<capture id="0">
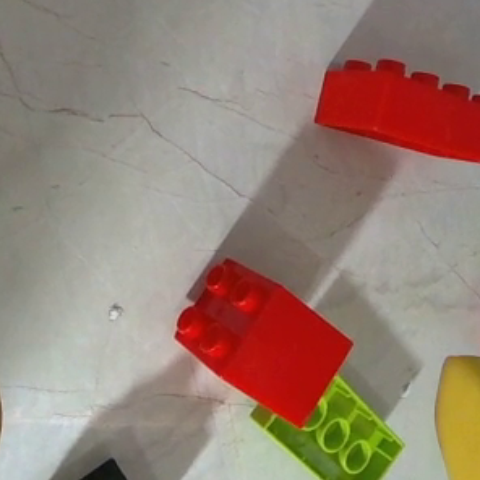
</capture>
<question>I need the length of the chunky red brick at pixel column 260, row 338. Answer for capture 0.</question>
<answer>0.050 meters</answer>
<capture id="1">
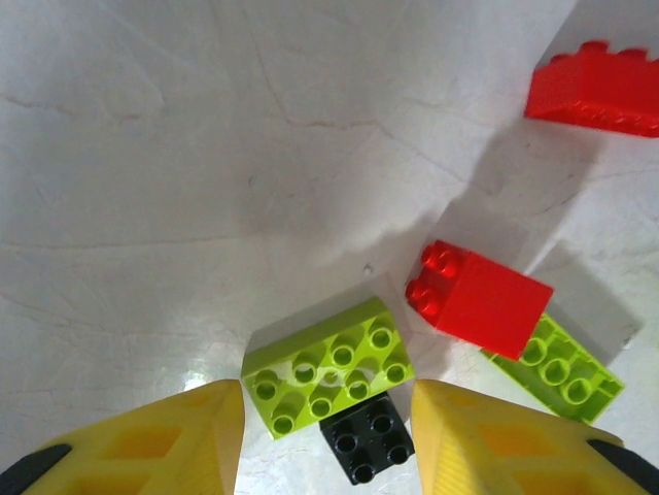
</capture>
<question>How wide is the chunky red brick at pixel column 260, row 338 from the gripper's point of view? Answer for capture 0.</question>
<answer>0.032 meters</answer>
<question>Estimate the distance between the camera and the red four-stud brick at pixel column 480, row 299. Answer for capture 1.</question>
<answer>0.148 meters</answer>
